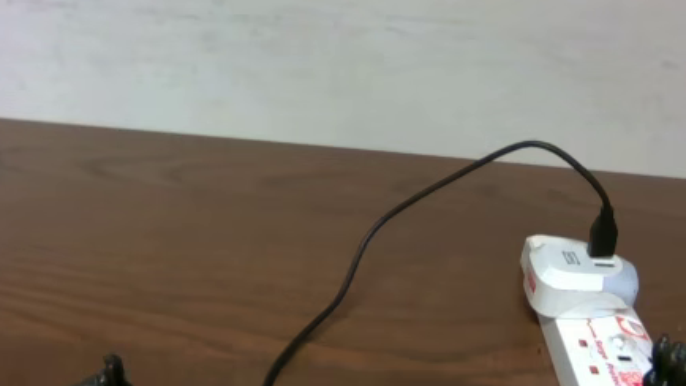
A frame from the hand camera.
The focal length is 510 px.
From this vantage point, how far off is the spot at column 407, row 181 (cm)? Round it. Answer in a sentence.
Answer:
Along the camera's viewing axis, the spot at column 407, row 181 is 55 centimeters out.
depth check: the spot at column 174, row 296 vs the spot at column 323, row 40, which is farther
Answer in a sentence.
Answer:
Of the spot at column 174, row 296 and the spot at column 323, row 40, the more remote from the camera is the spot at column 323, row 40.
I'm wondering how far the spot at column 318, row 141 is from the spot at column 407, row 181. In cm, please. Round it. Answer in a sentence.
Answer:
The estimated distance from the spot at column 318, row 141 to the spot at column 407, row 181 is 14 centimeters.
